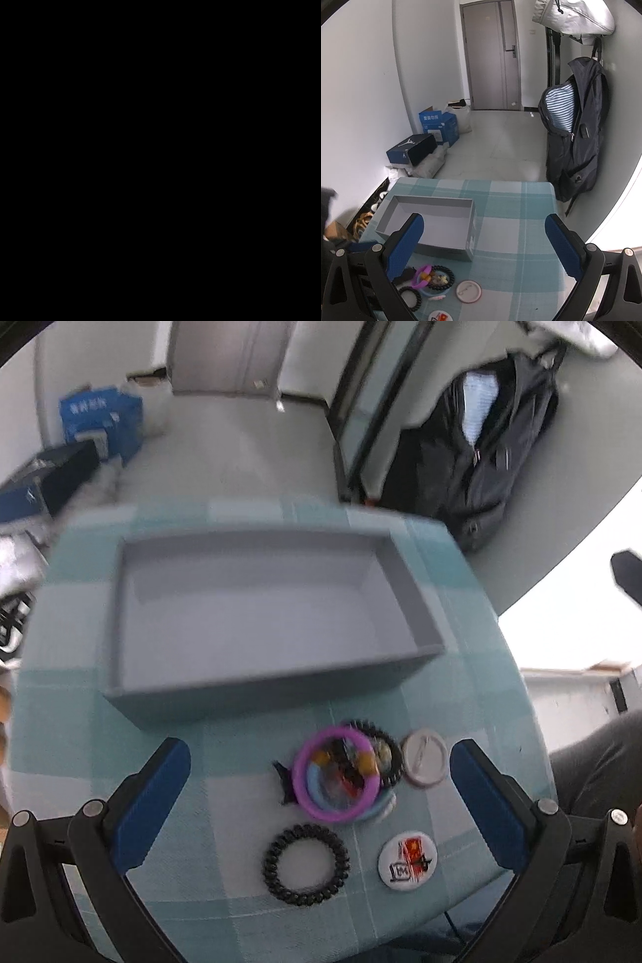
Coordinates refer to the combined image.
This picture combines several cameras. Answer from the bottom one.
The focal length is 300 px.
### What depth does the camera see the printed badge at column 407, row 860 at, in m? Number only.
0.152

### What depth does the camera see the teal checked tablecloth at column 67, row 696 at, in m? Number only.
0.144

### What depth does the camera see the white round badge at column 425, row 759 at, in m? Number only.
0.196

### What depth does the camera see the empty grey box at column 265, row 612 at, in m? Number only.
0.216

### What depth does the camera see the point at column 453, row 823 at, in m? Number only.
0.177

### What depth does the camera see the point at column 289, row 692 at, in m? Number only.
0.158

